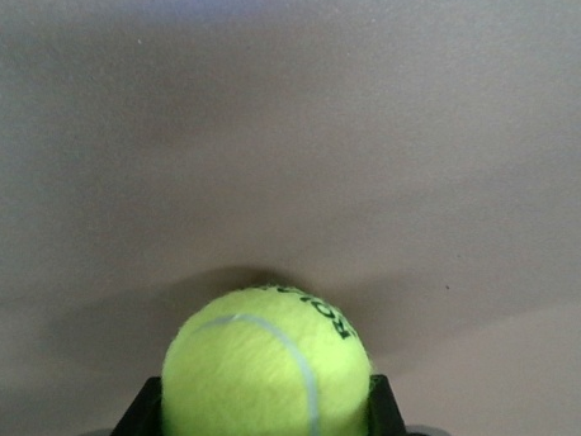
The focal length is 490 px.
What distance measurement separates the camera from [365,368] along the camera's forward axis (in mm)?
136

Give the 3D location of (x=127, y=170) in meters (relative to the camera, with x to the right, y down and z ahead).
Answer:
(-0.049, -0.014, 0.148)

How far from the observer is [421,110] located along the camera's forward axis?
0.483 feet

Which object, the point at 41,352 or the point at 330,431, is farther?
the point at 41,352

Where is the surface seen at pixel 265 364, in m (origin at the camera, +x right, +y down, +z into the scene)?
(-0.006, 0.036, 0.121)

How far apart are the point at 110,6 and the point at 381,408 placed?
0.129 meters

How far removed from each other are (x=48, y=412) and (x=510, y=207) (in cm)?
18.4

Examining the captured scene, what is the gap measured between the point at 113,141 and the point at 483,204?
11.9 centimetres

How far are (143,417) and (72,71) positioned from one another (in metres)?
0.096

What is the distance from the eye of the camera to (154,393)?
0.471ft

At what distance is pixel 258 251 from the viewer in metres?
0.164

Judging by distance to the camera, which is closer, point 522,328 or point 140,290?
point 140,290

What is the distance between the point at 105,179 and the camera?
14.9cm

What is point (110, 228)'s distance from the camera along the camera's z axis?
15.6cm

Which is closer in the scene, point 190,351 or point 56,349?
point 190,351

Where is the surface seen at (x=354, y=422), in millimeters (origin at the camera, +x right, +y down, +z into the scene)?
(17, 53, 127)

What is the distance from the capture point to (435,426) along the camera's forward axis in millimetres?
206

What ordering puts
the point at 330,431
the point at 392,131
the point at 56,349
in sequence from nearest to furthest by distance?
the point at 330,431 < the point at 392,131 < the point at 56,349

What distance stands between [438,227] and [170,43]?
0.333 ft

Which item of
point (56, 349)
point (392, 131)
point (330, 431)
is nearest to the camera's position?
point (330, 431)

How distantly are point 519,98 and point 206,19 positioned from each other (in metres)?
0.095

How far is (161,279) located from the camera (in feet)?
0.542

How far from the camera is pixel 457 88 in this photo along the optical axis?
145 millimetres
